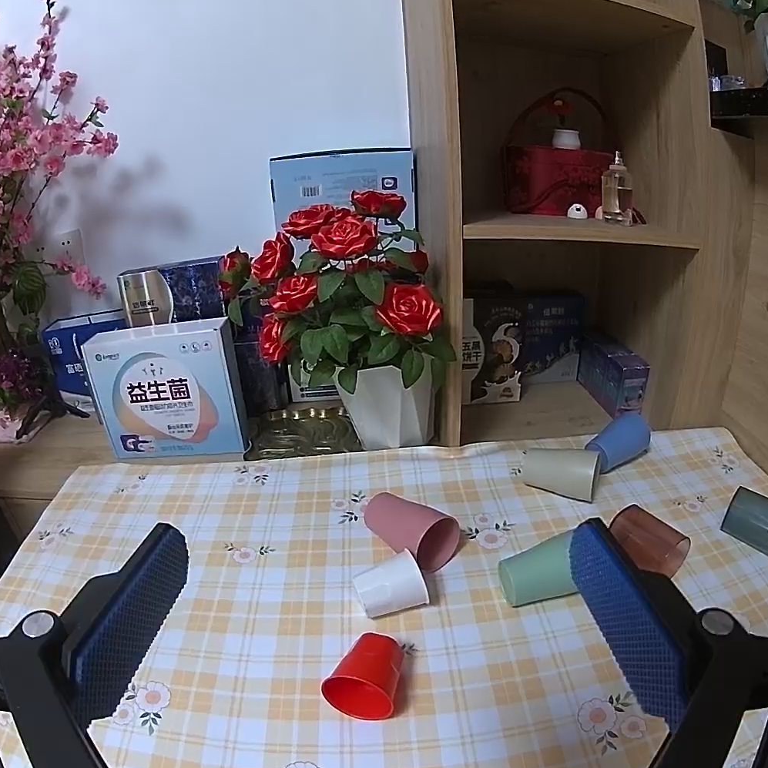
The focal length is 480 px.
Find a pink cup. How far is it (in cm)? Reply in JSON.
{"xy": [410, 528], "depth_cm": 51.2}
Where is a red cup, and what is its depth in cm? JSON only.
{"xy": [360, 687], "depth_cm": 36.7}
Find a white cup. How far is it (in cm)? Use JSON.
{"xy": [394, 587], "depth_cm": 44.9}
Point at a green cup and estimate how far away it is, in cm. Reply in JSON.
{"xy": [539, 573], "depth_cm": 44.5}
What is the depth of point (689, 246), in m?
0.614
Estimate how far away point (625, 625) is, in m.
0.080
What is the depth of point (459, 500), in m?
0.644
